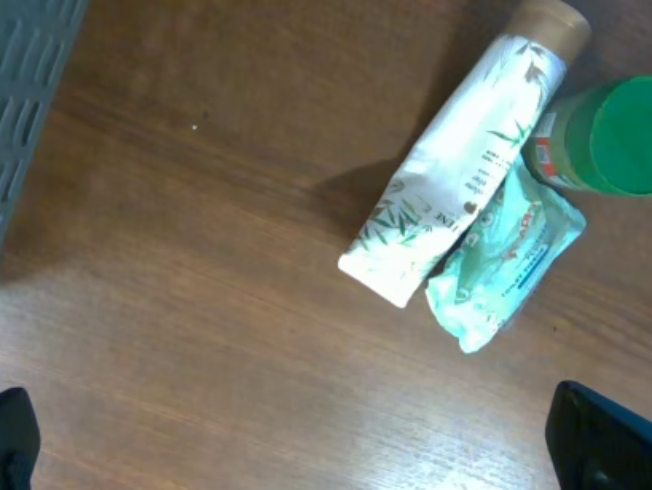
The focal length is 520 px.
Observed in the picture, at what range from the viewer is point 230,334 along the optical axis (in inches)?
14.71

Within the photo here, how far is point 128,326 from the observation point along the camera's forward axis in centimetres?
36.6

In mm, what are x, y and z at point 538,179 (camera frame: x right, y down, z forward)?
(145, -45, 362)

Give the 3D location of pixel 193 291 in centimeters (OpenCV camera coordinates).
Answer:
(-9.5, 3.3, 36.6)

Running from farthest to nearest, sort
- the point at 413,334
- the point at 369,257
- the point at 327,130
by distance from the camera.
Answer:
the point at 413,334
the point at 327,130
the point at 369,257

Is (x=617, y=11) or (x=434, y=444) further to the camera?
(x=434, y=444)

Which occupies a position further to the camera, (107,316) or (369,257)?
(107,316)

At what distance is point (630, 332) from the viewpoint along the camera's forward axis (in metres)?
0.402

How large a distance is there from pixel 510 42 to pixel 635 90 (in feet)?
0.248

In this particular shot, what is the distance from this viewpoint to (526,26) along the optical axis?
12.38 inches

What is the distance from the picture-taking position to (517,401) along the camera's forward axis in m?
0.403

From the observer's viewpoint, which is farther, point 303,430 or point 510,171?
point 303,430

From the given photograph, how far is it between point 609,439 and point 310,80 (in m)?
0.306

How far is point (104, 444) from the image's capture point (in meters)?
0.380

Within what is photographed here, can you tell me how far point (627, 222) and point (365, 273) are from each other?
7.91 inches

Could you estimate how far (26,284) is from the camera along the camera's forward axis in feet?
1.160

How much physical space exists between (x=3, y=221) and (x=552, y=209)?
1.198 ft

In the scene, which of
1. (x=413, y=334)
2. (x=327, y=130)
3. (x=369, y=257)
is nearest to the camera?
(x=369, y=257)

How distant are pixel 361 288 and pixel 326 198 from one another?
0.069 meters

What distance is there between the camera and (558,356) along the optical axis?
1.312ft

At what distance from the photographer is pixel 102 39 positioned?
1.082 ft

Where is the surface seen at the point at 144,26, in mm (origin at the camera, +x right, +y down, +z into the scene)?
(-121, -145, 331)

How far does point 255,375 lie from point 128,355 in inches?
3.69
